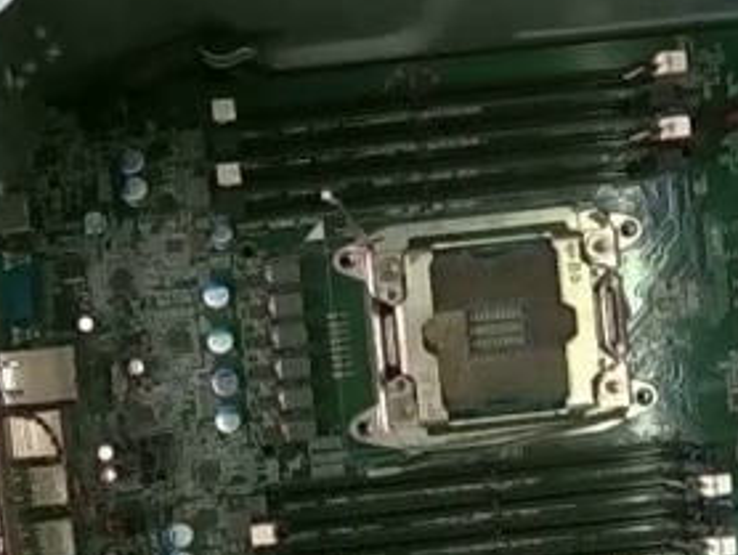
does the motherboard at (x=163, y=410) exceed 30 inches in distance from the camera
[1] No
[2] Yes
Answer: 1
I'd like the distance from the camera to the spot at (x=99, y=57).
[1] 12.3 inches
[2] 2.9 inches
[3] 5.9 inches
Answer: 1
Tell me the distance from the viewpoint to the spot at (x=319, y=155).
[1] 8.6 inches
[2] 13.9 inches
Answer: 2
